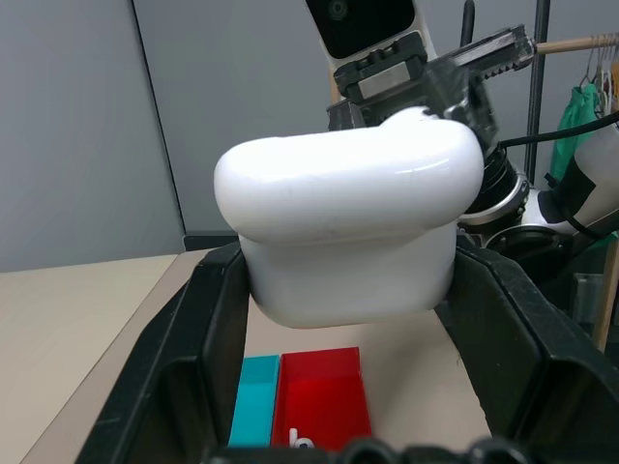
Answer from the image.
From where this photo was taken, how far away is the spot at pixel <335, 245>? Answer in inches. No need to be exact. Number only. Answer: 3
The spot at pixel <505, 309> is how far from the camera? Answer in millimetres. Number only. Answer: 67
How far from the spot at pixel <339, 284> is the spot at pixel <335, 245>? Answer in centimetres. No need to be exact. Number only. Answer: 1
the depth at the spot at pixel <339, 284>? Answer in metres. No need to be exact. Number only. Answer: 0.09
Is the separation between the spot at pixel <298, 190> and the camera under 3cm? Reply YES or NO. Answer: NO
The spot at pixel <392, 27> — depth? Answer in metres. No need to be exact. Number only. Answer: 0.15
